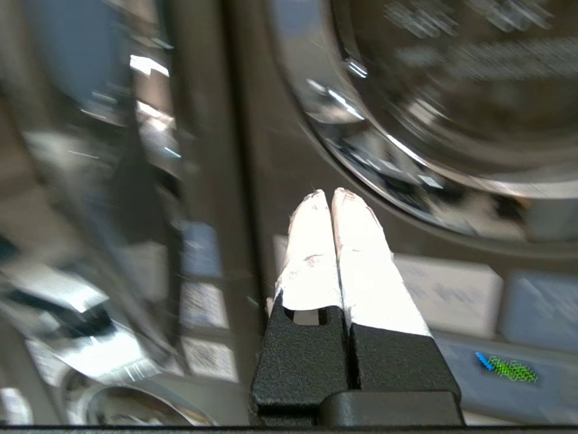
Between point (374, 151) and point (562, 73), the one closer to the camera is point (562, 73).
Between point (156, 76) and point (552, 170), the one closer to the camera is point (552, 170).
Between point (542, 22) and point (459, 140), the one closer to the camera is point (542, 22).
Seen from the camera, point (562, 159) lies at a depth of 14.4 in.
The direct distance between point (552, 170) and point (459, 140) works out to 3.6 in.
